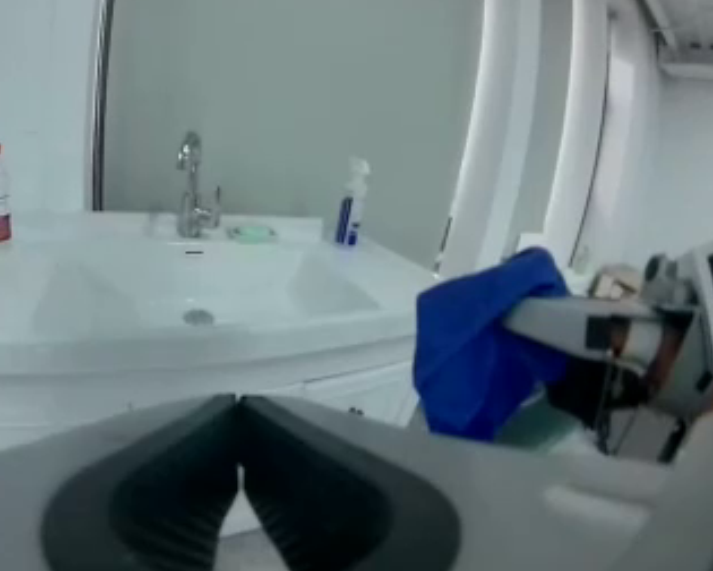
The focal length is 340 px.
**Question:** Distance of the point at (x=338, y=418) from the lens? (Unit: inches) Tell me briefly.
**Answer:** The point at (x=338, y=418) sits about 4 in away.

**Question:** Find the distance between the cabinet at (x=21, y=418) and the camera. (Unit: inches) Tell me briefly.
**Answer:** Close to 13 in.

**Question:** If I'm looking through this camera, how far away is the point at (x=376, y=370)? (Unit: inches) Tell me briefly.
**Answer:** Maybe 28 in.

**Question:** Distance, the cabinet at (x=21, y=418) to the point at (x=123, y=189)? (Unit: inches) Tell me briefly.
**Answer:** I'd say 28 in.

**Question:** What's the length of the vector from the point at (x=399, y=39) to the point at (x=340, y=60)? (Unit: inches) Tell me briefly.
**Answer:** Estimated: 11 in.

